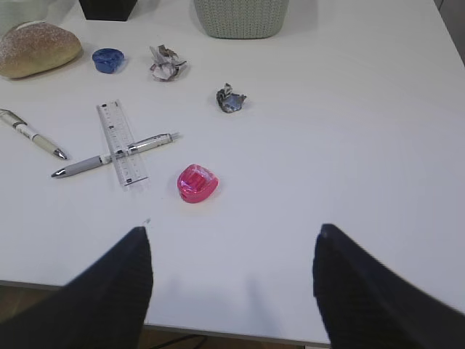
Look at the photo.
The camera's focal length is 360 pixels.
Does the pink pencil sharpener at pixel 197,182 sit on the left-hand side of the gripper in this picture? Yep.
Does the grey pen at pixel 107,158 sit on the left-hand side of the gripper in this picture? Yep.
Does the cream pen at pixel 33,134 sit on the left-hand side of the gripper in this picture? Yep.
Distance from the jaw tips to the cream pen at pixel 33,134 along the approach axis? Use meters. 0.315
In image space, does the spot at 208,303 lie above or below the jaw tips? Below.
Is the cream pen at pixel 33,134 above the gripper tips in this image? Yep.
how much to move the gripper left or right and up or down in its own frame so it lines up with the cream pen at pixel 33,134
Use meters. left: 0.232, then down: 0.077
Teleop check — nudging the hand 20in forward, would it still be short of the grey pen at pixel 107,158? Nope.
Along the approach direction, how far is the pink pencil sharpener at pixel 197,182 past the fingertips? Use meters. 0.234
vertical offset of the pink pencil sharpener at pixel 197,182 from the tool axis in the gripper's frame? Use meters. down: 0.104
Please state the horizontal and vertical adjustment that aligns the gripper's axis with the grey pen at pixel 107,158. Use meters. left: 0.136, then down: 0.094
